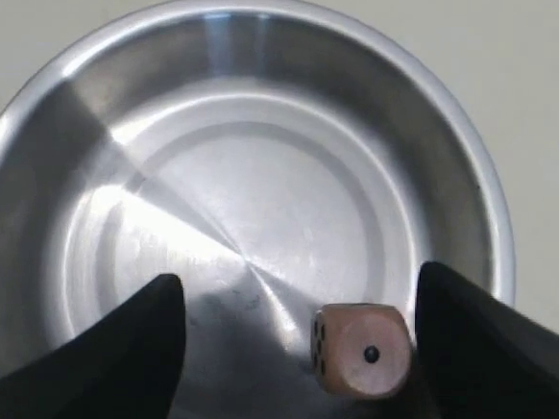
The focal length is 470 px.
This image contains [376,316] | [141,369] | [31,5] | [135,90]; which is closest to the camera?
[141,369]

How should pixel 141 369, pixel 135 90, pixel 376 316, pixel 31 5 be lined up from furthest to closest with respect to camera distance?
pixel 31 5 → pixel 135 90 → pixel 376 316 → pixel 141 369

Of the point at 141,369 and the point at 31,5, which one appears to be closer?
the point at 141,369

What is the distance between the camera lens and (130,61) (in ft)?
0.594

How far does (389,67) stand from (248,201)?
0.079 m

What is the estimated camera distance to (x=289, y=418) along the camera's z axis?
0.614ft

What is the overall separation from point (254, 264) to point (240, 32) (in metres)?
0.095

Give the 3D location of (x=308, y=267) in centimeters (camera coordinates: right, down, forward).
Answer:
(1.2, 2.4, 20.0)

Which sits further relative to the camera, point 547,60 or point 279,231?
point 547,60

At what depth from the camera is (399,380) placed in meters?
0.162

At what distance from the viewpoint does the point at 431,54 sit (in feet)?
0.753

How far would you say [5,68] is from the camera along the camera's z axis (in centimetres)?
21.0

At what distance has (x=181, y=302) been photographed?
0.382 ft

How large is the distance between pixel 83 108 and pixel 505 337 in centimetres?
16.4

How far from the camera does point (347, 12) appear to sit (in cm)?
23.0

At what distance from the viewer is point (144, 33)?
0.579 ft

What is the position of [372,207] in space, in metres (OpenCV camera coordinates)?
(0.040, -0.001, 0.206)

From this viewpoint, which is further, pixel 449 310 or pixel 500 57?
pixel 500 57

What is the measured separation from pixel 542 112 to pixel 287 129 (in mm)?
124

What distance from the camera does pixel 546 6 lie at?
241mm

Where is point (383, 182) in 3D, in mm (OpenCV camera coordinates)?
(45, -12, 206)

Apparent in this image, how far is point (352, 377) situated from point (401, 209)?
76 mm

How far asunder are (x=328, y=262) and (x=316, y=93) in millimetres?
74
